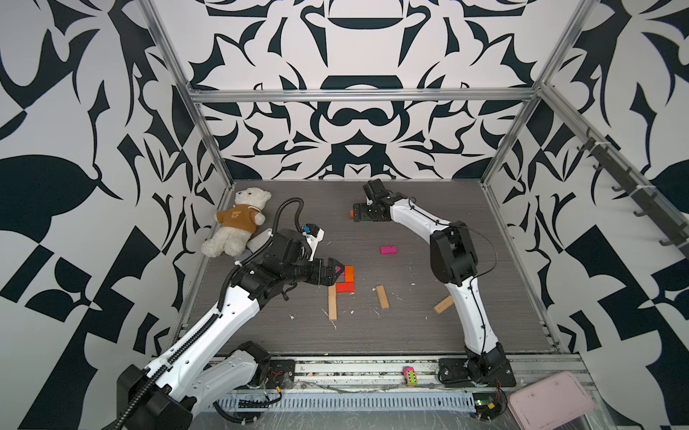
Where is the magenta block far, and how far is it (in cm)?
(384, 249), 100.0 cm
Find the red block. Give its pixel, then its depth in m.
(347, 287), 0.913 m
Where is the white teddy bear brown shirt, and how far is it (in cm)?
(238, 222), 99.6 cm
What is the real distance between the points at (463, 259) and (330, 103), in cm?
70.3
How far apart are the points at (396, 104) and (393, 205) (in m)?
0.44
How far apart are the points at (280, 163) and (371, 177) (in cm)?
42.1
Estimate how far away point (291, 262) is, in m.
0.59
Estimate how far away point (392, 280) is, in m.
0.94
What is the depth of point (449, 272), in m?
0.62
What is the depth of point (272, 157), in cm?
118.0
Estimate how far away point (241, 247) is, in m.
0.91
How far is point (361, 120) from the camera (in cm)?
104.4
